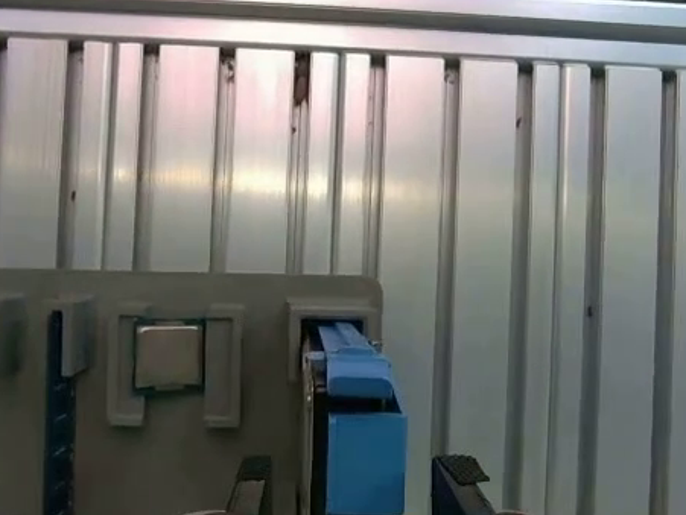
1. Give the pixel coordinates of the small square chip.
<169, 354>
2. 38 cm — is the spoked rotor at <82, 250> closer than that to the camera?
Not in view.
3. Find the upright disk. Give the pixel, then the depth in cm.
Not in the image.
